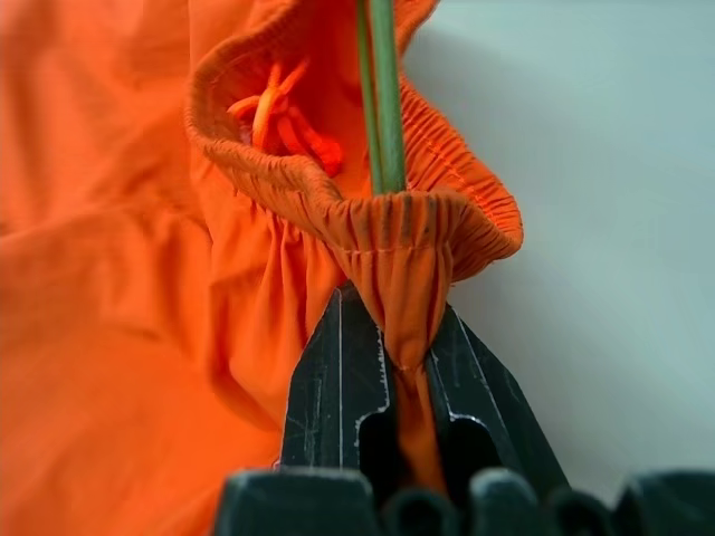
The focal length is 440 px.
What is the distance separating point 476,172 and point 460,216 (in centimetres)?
4.7

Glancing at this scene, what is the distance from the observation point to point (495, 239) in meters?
0.081

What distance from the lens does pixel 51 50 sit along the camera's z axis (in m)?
0.202

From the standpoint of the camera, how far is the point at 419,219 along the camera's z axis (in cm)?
6.2

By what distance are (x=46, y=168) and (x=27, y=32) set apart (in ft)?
0.257

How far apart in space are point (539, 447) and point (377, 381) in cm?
2.3

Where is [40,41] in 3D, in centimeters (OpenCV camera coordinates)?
(-14.3, -10.3, 20.1)

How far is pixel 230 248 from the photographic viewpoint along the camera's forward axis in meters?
0.120

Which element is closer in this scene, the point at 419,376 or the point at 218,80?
the point at 419,376

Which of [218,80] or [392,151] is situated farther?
[218,80]

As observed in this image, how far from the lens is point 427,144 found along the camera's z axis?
112 millimetres

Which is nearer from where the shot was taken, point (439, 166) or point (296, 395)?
point (296, 395)

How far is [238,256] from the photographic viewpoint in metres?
0.119

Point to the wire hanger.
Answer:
(380, 101)

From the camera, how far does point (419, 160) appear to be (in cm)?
11.1

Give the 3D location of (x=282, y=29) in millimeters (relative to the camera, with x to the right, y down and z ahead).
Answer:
(-18, -63, 117)

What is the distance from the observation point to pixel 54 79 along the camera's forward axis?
0.198 metres
